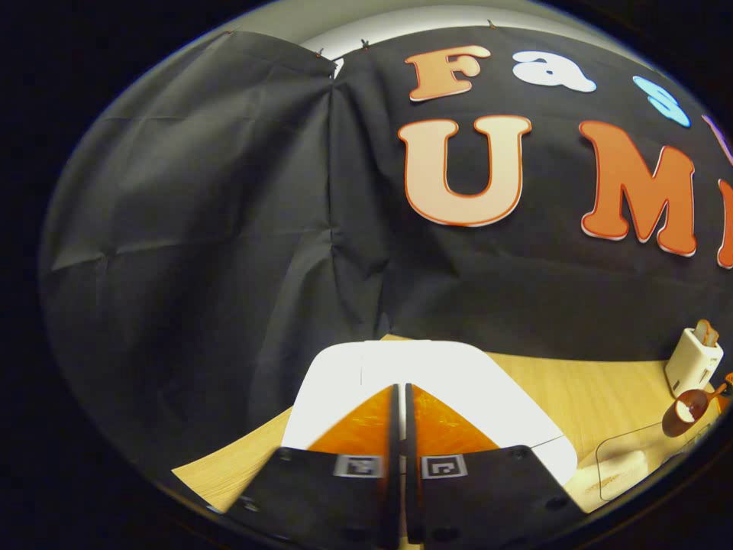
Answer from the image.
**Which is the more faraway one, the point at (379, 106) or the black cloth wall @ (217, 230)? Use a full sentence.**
From the camera's viewpoint, the farther of the point at (379, 106) and the black cloth wall @ (217, 230) is the point at (379, 106).

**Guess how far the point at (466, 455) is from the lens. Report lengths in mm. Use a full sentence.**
The distance between the camera and the point at (466, 455) comes out to 59 millimetres.

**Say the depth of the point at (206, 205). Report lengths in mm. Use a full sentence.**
The point at (206, 205) lies at roughly 486 millimetres from the camera.

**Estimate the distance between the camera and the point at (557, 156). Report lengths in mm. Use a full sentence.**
Relative to the camera, the point at (557, 156) sits at a depth of 343 millimetres.

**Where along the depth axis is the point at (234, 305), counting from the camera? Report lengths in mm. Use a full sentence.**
The estimated depth of the point at (234, 305) from the camera is 585 millimetres.

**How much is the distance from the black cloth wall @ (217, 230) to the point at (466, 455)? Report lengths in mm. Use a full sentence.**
In the real scene, the black cloth wall @ (217, 230) and the point at (466, 455) are separated by 657 millimetres, point to point.

